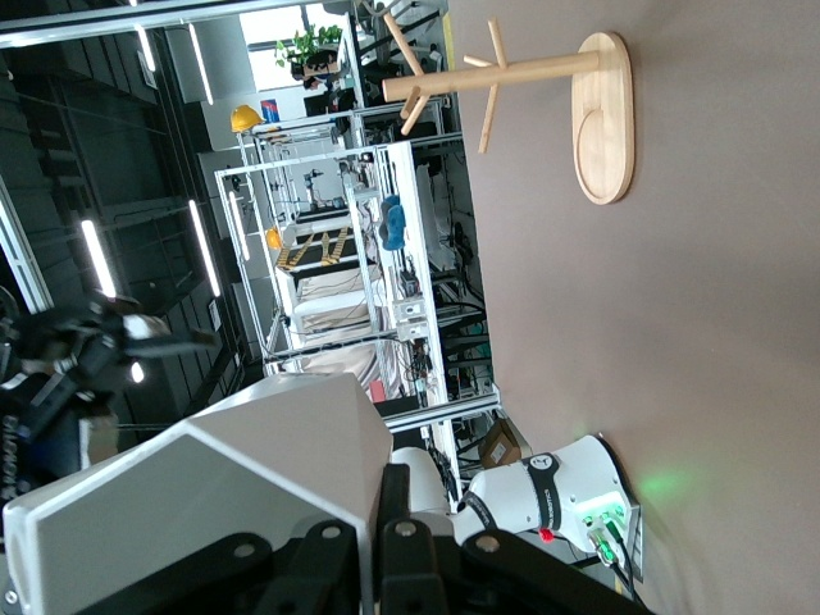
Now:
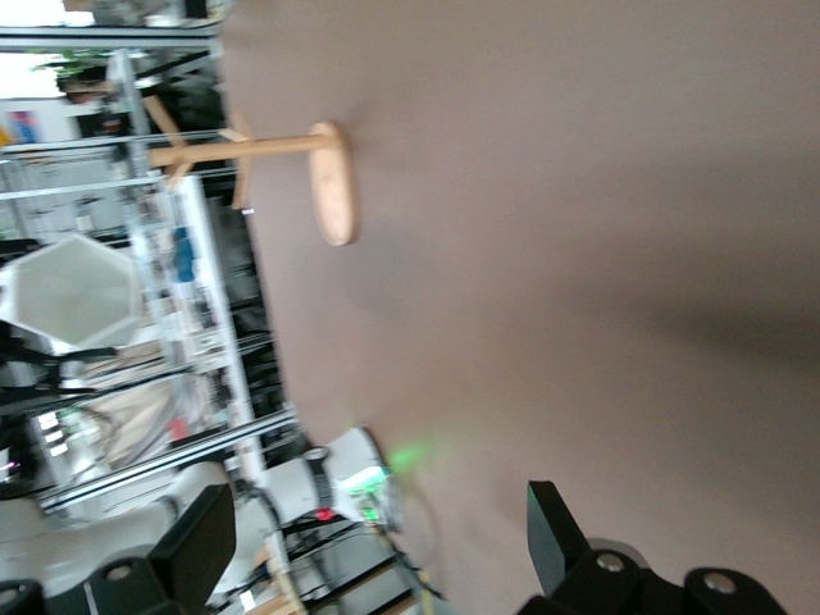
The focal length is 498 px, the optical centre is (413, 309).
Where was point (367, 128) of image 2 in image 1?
[679, 24]
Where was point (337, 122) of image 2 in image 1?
[619, 32]
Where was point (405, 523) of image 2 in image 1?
[645, 569]
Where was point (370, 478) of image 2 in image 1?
[610, 505]
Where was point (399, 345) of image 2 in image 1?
[687, 345]
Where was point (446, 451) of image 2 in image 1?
[760, 511]
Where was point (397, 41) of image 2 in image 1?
out of view
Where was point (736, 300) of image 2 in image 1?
out of view
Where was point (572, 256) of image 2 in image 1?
out of view
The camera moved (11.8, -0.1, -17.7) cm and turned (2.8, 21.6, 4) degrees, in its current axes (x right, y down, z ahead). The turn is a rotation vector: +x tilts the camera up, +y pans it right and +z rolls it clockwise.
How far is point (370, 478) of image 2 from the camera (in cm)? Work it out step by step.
In image 1: (610, 505)
Lens distortion: small
With the camera's turn undone = (610, 505) rotated by (-2.8, -21.6, -4) degrees = (428, 511)
Shift in x = 428 - 370 = 58 px
Pixels from centre = 428 - 413 = 15 px
Depth = (focal length × move right - pixels from centre × move ahead) / shift = (498 × 11.8 - 15 × (-17.7)) / 58 = (5876.4 - (-265.5)) / 58 = 6141.9 / 58 = 105.9 cm
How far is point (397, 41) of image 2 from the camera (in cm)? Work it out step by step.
In image 1: out of view, so can't triangulate
Depth ≈ 62.7 cm
